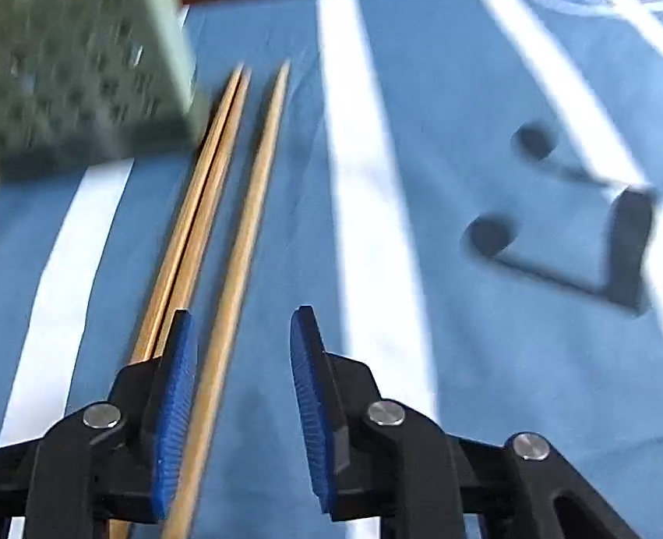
Query: Order the point at (231, 38) and the loose chopstick @ (223, 320) by distance to the camera: which is closest?
Result: The loose chopstick @ (223, 320).
Query: closer to camera: the point at (260, 16) or the point at (601, 234)?
Result: The point at (601, 234).
Query: Quick one: depth of the holder @ (59, 40)?
Result: Roughly 165 millimeters.
Query: how far away is the point at (190, 223) from the camera in this shot
Result: Roughly 198 millimeters.
Query: I'd like the distance from the camera to the point at (386, 270).
Result: Roughly 184 millimeters.
Query: Out of the point at (139, 37) and the point at (490, 154), which one is the farther away?
Result: The point at (490, 154).
Query: Determine the distance from the loose chopstick @ (223, 320) to the holder @ (59, 40).
Result: Roughly 139 millimeters.
